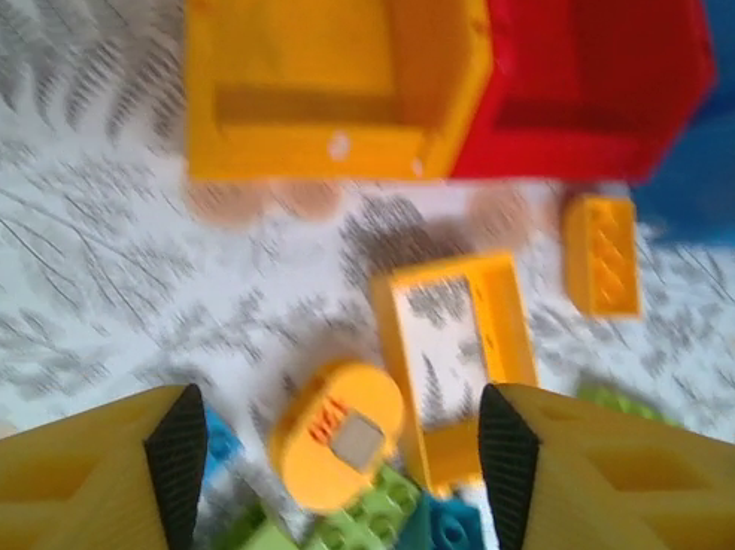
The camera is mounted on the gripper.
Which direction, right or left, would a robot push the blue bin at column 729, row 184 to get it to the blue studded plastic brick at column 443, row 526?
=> left
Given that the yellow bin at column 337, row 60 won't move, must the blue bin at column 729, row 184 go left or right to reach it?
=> left
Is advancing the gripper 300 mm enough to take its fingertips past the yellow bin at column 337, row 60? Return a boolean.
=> true
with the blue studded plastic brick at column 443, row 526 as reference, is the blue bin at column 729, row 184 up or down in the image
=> up
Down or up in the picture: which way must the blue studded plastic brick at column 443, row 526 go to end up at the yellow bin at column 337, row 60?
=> up
